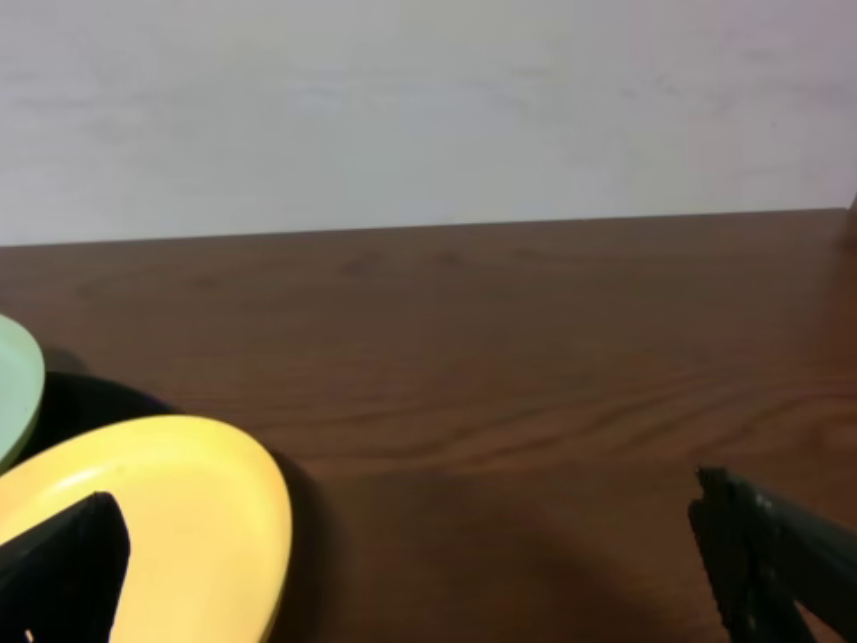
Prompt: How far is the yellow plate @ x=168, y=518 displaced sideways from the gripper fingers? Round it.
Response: 0.11 metres to the left.

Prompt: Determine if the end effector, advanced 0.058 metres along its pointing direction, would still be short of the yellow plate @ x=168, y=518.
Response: Yes.

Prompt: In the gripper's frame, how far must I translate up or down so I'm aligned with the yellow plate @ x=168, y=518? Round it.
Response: 0.13 metres down.

